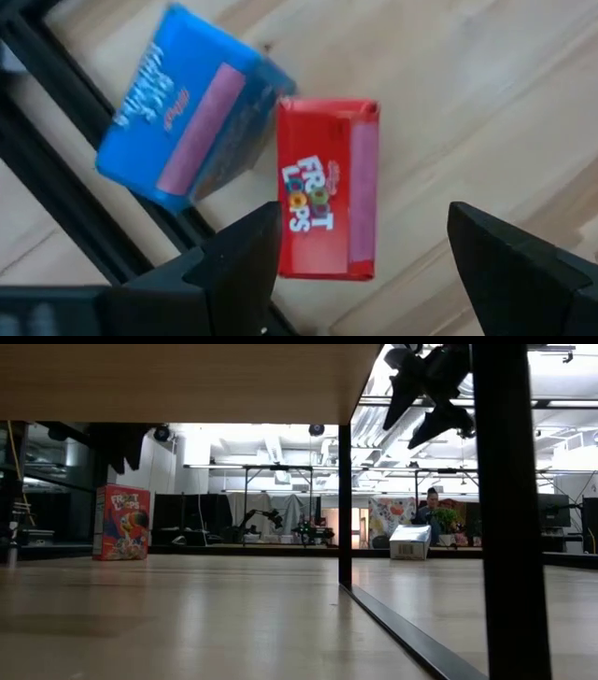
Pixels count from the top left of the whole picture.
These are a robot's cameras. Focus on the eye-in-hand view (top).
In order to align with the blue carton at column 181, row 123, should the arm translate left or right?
I'm going with left.

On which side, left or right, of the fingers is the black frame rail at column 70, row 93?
Confirmed: left.

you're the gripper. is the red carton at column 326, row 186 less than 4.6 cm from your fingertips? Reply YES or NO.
YES.

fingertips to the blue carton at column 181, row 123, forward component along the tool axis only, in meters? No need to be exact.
About 0.03 m along the axis.

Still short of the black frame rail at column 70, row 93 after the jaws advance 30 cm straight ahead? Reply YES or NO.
NO.

